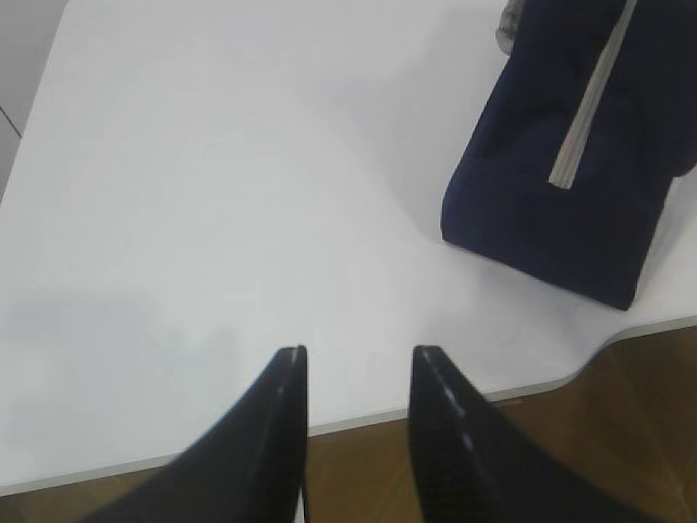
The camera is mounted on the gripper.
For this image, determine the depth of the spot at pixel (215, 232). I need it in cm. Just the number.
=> 43.6
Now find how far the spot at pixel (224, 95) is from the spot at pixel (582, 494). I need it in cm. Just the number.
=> 53.3
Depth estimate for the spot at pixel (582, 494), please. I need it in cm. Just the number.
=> 6.6
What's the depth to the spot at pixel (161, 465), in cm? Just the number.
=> 33.3
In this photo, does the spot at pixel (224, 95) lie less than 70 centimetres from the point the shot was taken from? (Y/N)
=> Y
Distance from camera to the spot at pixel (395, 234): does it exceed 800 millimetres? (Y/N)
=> N
